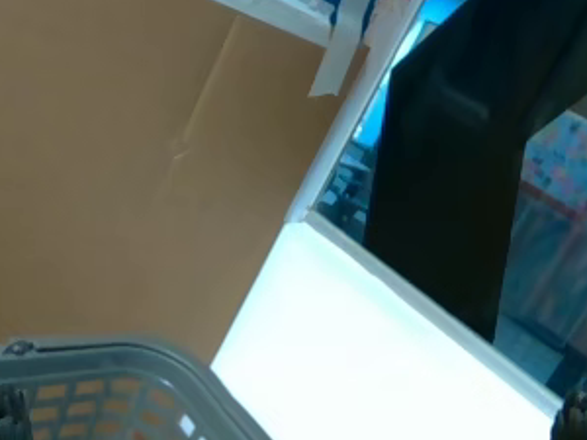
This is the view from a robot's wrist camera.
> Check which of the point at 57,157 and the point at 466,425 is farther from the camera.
the point at 466,425
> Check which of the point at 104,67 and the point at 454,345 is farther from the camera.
the point at 454,345
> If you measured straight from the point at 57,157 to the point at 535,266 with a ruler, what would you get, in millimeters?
502 mm
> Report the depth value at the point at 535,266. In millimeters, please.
690 mm
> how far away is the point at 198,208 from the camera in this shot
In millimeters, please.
734 mm
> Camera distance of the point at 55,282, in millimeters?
651 mm
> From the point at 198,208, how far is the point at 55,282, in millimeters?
176 mm
